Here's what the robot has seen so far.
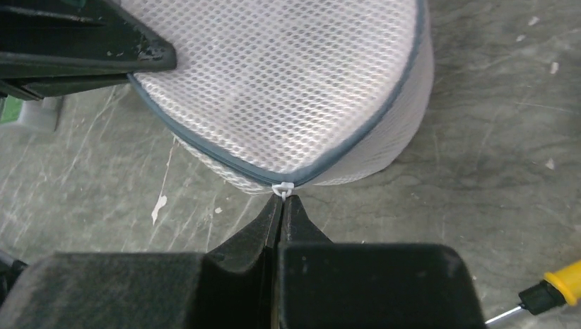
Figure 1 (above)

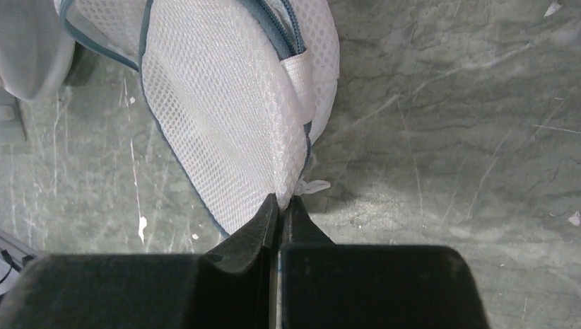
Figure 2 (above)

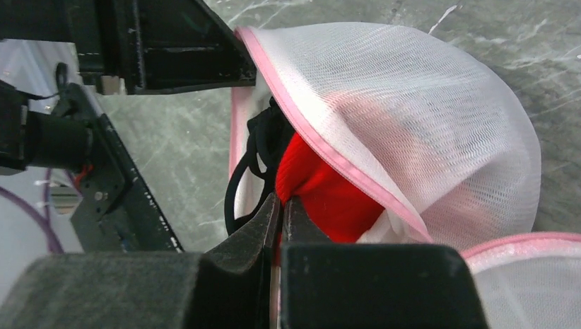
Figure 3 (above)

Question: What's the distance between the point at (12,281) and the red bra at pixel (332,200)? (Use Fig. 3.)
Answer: Approx. 54.7 centimeters.

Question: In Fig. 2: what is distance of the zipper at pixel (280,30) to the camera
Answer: Approx. 10.7 centimeters.

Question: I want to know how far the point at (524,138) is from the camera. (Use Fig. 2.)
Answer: Approx. 14.0 centimeters.

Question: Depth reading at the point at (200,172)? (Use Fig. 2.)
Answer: Approx. 17.9 centimeters.

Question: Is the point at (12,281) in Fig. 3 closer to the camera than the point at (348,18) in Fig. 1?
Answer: No.

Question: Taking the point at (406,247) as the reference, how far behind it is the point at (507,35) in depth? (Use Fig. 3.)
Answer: Approx. 16.7 centimeters.

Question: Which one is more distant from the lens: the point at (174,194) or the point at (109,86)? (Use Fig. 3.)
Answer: The point at (174,194).

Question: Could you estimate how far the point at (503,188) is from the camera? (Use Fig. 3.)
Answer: Approx. 14.2 centimeters.

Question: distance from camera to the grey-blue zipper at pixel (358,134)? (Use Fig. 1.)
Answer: Approx. 13.5 centimeters.

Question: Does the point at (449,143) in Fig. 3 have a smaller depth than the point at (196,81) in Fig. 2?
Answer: Yes.

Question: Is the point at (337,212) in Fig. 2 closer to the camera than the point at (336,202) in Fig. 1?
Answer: Yes.

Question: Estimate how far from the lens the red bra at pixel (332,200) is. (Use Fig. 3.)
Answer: Approx. 14.9 centimeters.

